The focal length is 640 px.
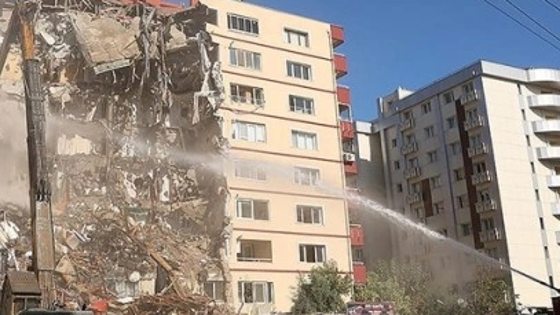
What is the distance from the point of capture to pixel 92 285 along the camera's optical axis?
30457 millimetres

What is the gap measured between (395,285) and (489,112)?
25577 mm

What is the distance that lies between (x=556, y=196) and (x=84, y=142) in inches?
1903

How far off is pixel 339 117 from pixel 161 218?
20202mm

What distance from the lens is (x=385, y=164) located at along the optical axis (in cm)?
7504

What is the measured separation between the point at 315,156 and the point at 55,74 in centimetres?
2105

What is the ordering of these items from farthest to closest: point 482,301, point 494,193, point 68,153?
point 494,193 → point 482,301 → point 68,153

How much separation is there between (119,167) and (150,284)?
7878 mm

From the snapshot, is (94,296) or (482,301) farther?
(482,301)

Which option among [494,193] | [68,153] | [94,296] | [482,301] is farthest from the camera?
[494,193]

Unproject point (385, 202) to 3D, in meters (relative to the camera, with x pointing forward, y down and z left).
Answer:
(75.08, 5.21, -11.86)

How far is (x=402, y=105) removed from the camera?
246 feet

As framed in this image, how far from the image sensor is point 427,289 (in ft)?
165

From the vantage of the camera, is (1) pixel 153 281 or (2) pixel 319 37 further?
(2) pixel 319 37

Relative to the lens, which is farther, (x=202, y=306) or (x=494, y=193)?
(x=494, y=193)

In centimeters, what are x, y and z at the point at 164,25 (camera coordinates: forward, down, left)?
(4220, -873, 764)

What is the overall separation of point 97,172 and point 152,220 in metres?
4.35

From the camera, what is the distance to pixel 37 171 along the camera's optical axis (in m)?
18.3

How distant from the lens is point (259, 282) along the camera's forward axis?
43354 mm

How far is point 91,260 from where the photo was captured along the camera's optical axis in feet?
104

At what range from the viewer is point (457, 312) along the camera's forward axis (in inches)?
1951

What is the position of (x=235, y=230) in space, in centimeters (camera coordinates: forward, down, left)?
(4340, 495, 300)

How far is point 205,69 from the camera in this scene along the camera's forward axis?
4168 cm
